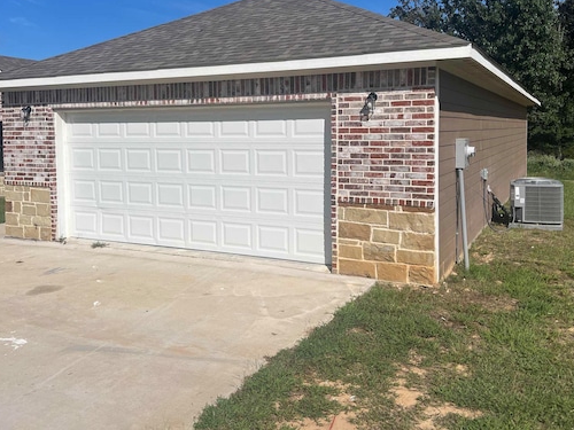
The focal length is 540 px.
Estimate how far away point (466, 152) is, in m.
6.914
